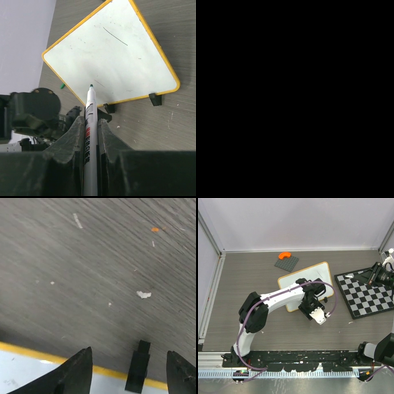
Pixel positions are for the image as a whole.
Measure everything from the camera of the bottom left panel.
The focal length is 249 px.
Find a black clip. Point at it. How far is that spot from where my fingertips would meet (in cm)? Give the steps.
Where the fingertips would meet: pixel (128, 354), depth ≈ 14.9 cm
Black clip: pixel (137, 369), depth ≈ 18.4 cm
Forward = object depth - fingertip depth = 18.4 - 14.9 = 3.5 cm
Right of the fingertips ≈ 0.6 cm
Down from the fingertips ≈ 1.5 cm
Distance = sqrt(forward^2 + right^2 + down^2) = sqrt(3.5^2 + 0.6^2 + 1.5^2) = 3.9 cm
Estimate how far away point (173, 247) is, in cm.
15.6
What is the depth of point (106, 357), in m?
0.221
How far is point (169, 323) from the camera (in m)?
0.191
